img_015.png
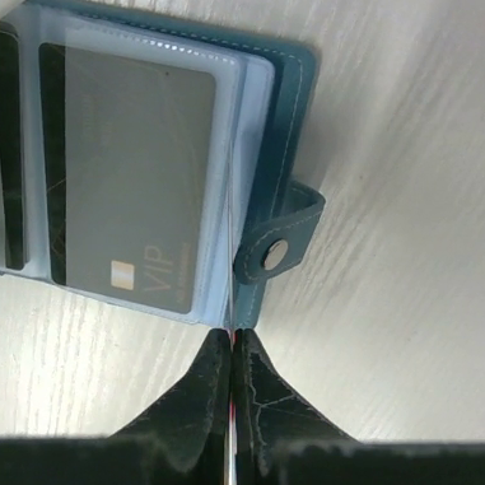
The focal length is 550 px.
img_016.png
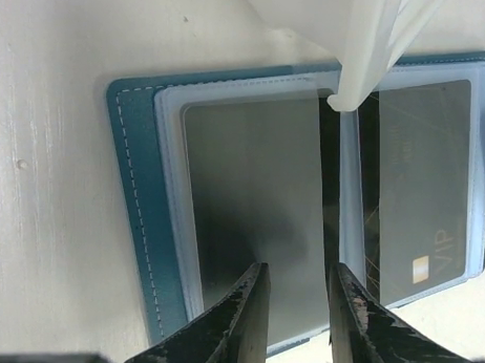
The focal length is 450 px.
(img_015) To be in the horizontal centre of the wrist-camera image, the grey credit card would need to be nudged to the right.
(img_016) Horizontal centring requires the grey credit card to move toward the left.
